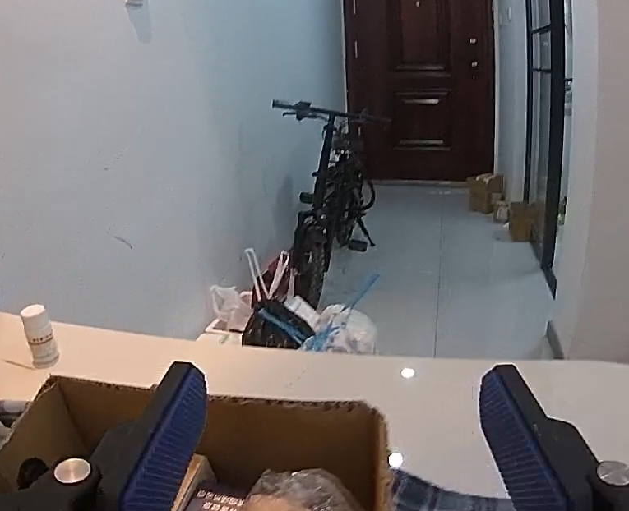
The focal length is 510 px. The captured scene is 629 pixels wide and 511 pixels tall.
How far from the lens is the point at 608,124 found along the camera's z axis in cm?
122.6

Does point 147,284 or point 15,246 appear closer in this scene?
point 15,246

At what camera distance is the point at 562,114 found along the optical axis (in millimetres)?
2173

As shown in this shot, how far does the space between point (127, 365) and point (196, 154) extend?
1263 mm

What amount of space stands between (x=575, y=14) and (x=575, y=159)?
0.478 meters

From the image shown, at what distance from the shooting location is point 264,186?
2.301m

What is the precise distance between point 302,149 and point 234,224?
1030 mm

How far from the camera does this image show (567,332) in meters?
1.539

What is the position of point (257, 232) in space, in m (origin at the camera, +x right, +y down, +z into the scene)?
(-0.252, -0.104, 2.242)

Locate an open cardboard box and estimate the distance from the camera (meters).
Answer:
(257, 421), 0.265 meters

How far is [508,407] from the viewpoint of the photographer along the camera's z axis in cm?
9.3

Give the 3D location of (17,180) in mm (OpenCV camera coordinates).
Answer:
(-607, -148, 896)

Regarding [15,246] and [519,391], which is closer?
[519,391]

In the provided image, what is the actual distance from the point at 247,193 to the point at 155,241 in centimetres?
73.3

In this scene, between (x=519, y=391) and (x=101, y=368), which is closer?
(x=519, y=391)

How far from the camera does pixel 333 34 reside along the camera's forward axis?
11.380 feet

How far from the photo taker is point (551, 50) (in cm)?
209.6

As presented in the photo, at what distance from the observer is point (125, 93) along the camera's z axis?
4.047 feet
